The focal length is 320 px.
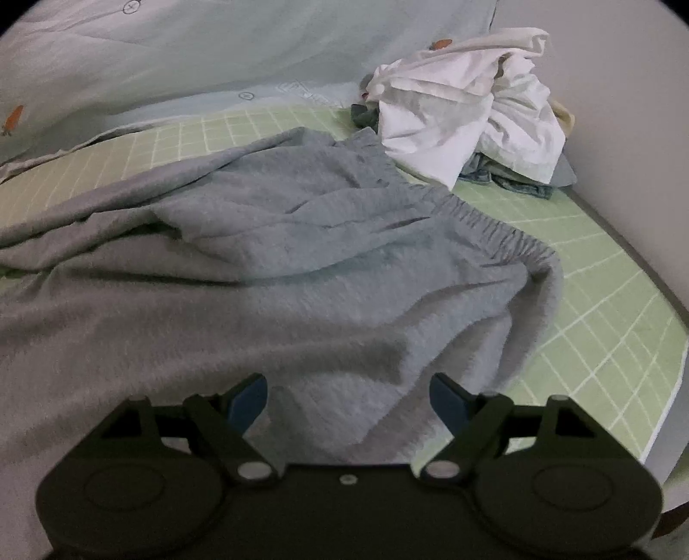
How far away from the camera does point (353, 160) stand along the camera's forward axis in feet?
1.110

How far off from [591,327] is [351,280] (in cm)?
23.9

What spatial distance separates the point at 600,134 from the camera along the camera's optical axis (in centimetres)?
40.3

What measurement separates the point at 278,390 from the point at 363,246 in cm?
13.6

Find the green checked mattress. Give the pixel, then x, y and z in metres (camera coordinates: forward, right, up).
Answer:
[603, 301], at (0.278, 0.284, -0.007)

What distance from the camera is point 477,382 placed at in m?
0.189

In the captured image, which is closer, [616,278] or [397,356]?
[397,356]

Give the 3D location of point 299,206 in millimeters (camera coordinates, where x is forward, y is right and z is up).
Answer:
(284, -49, 82)

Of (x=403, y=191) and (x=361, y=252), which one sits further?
(x=403, y=191)

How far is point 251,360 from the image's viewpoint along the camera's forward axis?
0.178 m

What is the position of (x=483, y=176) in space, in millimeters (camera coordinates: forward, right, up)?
(408, 188, 169)

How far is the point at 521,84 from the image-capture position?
0.318 m

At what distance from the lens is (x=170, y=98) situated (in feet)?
1.356

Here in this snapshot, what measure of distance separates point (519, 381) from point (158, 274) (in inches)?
10.72

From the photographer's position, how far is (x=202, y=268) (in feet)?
0.686

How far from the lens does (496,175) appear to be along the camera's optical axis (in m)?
0.416

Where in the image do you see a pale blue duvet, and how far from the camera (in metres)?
(215, 56), 0.388 metres

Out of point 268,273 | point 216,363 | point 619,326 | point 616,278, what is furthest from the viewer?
point 616,278

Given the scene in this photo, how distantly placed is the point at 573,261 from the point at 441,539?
39.0 cm
